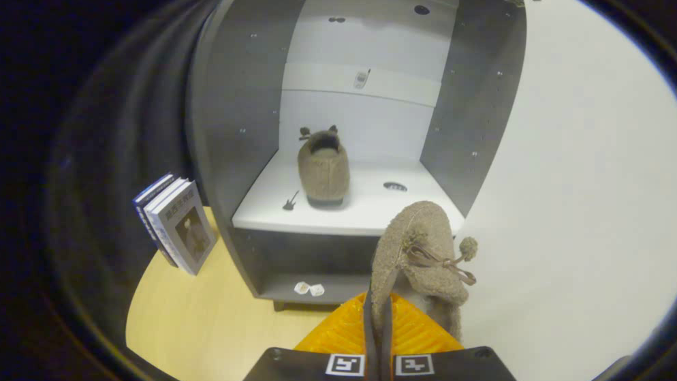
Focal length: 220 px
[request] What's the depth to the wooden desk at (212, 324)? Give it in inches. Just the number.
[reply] 14.9
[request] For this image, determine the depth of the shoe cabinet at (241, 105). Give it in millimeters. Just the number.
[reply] 255
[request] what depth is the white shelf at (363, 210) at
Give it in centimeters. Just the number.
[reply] 29.4
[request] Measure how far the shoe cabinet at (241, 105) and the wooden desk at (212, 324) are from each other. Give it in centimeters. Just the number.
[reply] 52.6
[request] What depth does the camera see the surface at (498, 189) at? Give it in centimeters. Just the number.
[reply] 22.9
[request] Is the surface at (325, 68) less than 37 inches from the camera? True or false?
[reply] True.
